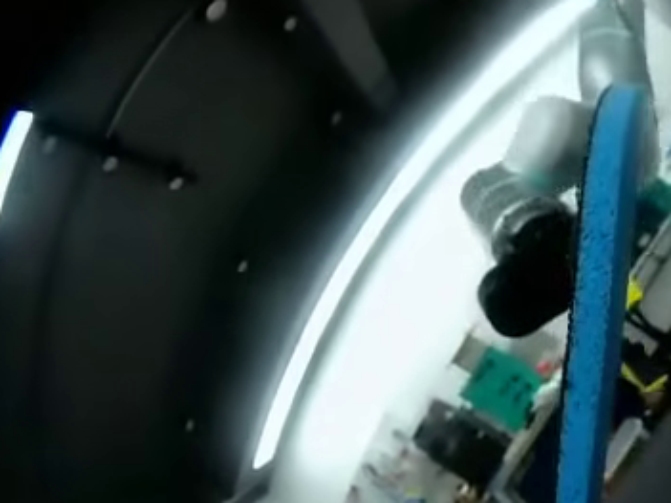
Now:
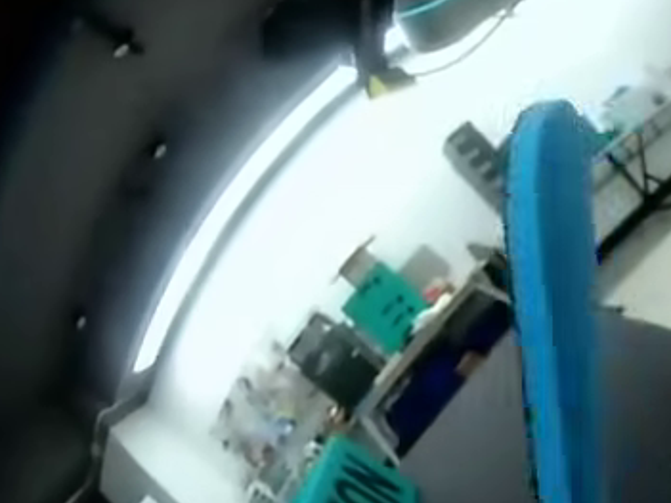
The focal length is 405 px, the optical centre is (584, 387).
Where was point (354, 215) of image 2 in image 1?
[454, 303]
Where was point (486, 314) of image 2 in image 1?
hidden
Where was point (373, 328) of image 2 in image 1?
[494, 408]
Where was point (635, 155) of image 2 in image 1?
out of view
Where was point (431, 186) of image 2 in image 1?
hidden
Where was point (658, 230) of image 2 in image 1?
out of view
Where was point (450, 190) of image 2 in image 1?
hidden
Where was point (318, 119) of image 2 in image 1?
[395, 216]
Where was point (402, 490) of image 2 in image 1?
out of view
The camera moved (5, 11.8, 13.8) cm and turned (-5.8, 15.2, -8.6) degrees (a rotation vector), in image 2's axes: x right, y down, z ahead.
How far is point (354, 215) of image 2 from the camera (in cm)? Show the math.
Match in image 1: (454, 303)
Lens distortion: too large to triangulate
Depth by eye ≈ 239.8 cm
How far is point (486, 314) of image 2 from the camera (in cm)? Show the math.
Match in image 1: hidden, so can't triangulate
Depth by eye ≈ 259.7 cm
